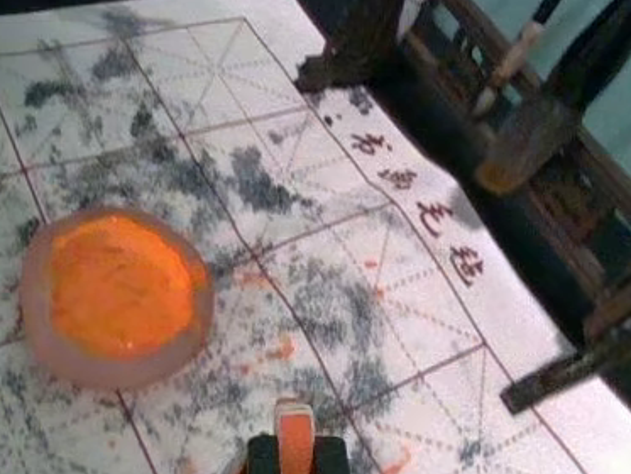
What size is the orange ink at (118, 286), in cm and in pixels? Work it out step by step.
Actual size: about 7.0 cm
Endpoints: (53, 286), (197, 286)
Size in pixels = 197 - 53 = 144 px
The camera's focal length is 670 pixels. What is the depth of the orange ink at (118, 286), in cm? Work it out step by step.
Depth = focal length * actual size / size in pixels = 670 * 7.0 / 144 = 32.6 cm
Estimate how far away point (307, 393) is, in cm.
33.1
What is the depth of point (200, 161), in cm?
41.0
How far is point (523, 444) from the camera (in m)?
0.341
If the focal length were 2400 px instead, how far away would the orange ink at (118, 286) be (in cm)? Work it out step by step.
Depth = focal length * actual size / size in pixels = 2400 * 7.0 / 144 = 116.7 cm
